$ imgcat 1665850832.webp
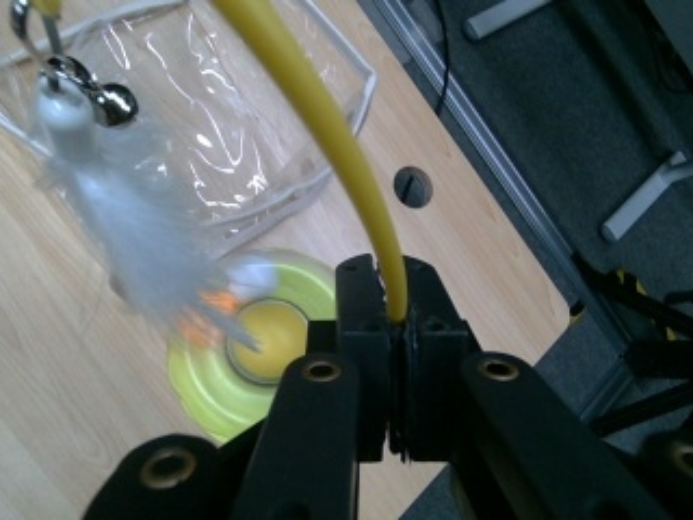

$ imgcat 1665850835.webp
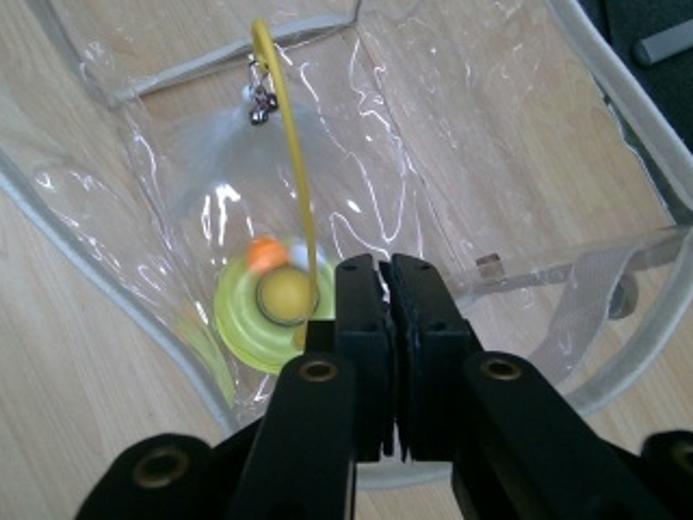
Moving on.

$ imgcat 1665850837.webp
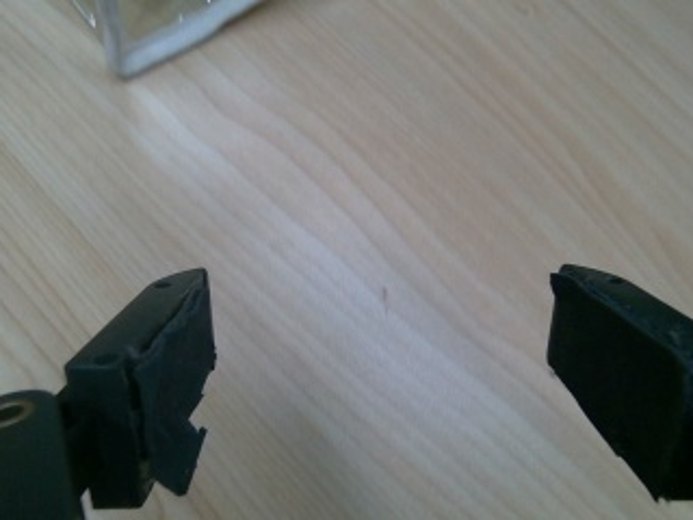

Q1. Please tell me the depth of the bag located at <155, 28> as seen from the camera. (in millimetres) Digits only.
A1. 185

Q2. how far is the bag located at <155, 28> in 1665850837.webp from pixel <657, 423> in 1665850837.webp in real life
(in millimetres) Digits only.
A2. 204

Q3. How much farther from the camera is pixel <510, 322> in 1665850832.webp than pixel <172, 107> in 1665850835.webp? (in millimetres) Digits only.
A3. 212

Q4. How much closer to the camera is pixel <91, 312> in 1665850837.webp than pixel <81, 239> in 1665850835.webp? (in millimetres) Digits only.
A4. 164

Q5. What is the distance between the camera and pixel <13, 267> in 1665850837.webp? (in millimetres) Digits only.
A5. 145

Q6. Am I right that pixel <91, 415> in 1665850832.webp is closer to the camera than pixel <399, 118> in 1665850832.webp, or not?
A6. Yes.

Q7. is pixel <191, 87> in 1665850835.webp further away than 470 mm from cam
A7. No.

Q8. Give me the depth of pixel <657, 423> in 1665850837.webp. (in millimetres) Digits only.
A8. 67

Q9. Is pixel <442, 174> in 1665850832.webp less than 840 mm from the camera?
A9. Yes.

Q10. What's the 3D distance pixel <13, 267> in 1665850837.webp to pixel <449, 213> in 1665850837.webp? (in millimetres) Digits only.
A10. 159

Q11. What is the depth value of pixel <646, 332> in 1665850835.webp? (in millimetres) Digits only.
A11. 152

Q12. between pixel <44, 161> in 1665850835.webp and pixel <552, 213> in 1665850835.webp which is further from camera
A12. pixel <552, 213> in 1665850835.webp

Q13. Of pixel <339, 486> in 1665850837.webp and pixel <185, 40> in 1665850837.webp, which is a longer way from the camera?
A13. pixel <185, 40> in 1665850837.webp

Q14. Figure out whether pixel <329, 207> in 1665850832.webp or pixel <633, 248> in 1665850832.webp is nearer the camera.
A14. pixel <329, 207> in 1665850832.webp

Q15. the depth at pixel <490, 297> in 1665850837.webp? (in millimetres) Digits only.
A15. 192

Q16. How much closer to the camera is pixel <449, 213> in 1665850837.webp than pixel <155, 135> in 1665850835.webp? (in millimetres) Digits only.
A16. 128

